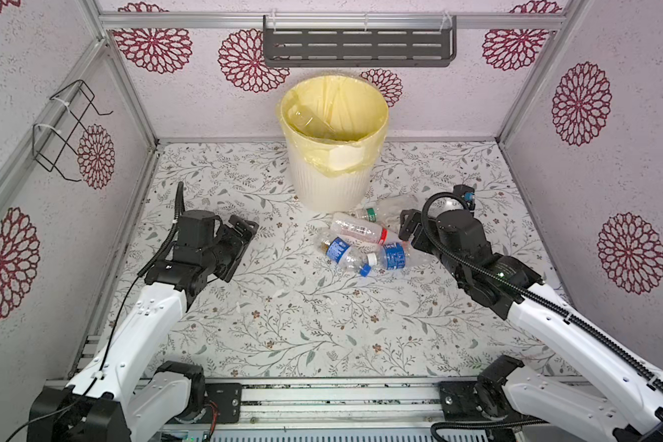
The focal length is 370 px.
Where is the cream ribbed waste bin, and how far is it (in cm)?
(308, 185), 110.8 cm
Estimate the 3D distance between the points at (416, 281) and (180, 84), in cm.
86.6
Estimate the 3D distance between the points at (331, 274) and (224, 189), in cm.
41.2
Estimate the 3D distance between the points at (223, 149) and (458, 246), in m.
0.837
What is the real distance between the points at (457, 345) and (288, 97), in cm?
70.2
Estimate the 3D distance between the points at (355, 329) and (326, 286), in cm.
12.3
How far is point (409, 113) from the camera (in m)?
1.218
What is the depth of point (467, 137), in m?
1.277
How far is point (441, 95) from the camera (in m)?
1.157
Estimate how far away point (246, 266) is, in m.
0.949
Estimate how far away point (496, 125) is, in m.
1.251
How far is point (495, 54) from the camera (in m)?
1.049
